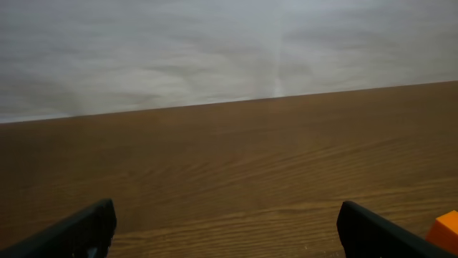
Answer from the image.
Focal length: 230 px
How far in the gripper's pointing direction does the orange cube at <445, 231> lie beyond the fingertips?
~8.9 centimeters

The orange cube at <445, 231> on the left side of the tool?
Nope

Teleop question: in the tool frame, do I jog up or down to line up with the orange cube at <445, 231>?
Down

